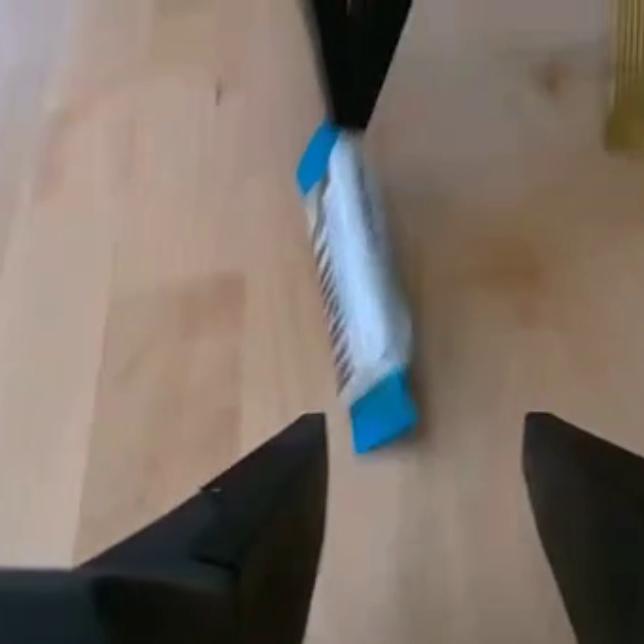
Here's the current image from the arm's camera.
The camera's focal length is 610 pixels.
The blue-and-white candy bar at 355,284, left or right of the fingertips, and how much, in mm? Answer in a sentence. The left/right displacement of the blue-and-white candy bar at 355,284 relative to the tool tip is 14 mm left.
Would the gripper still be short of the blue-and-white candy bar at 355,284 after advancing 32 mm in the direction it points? Yep.
